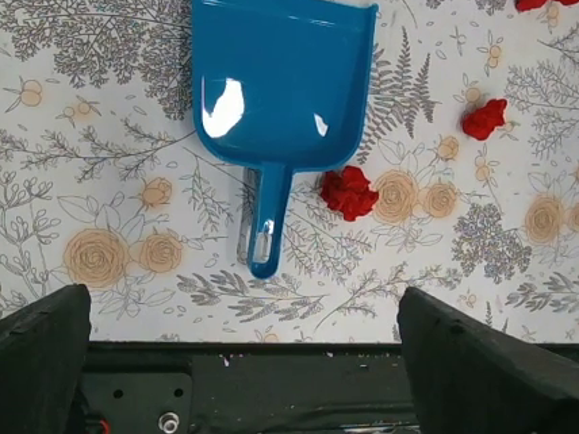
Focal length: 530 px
**How far from the camera would you say pixel (71, 194) is?
(a) 313 millimeters
(b) 613 millimeters
(c) 82 millimeters
(d) 160 millimeters**
(a) 313 millimeters

**Compare the depth of pixel (267, 54) and pixel (388, 363). Which is farther?
(a) pixel (267, 54)
(b) pixel (388, 363)**
(b) pixel (388, 363)

**Need the camera-distance difference: pixel (260, 146) minus pixel (19, 156).
(a) 90 millimeters
(b) 330 millimeters
(c) 173 millimeters
(d) 47 millimeters**
(d) 47 millimeters

**What's the depth to pixel (88, 135)?
(a) 312 millimeters
(b) 167 millimeters**
(a) 312 millimeters

**How far does pixel (560, 108) lie from the point of view of this shot?
(a) 271 millimeters
(b) 442 millimeters**
(b) 442 millimeters

